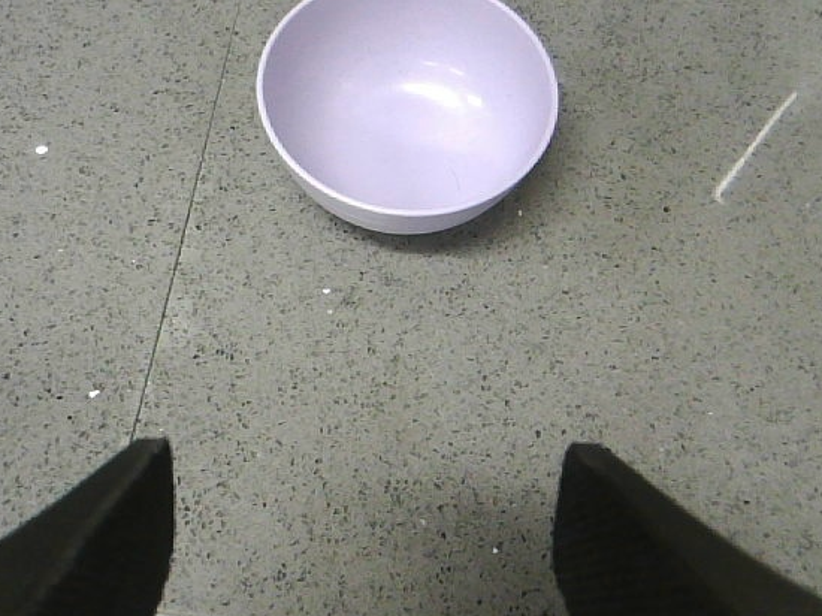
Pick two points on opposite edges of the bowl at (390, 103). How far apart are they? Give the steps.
Actual span ≈ 13.1 cm
Endpoints: (259, 103), (556, 103)
Span in the image = 556 − 259 = 297 px
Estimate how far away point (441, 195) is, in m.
0.365
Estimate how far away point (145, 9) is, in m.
0.416
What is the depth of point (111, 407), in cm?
32.4
